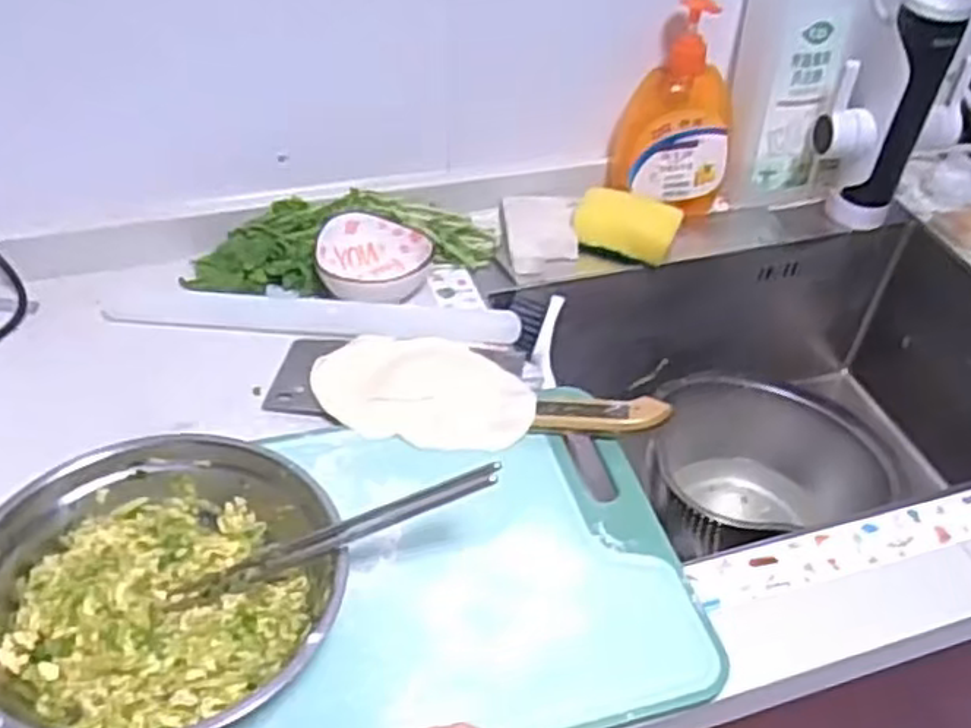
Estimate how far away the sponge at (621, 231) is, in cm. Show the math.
Edges: (574, 209), (675, 239)
Physical size ~ 9.2 cm
Size in pixels = sqrt((675 - 574)**2 + (239 - 209)**2) = 105 px
Focal length ~ 890 px
Distance from the camera = focal length * physical size / size in pixels = 890 * 9.2 / 105 = 78.0 cm
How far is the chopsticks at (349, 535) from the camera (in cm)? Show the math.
Edges: (164, 609), (500, 464)
Physical size ~ 20.7 cm
Size in pixels = sqrt((500 - 164)**2 + (609 - 464)**2) = 366 px
Distance from the camera = focal length * physical size / size in pixels = 890 * 20.7 / 366 = 50.3 cm
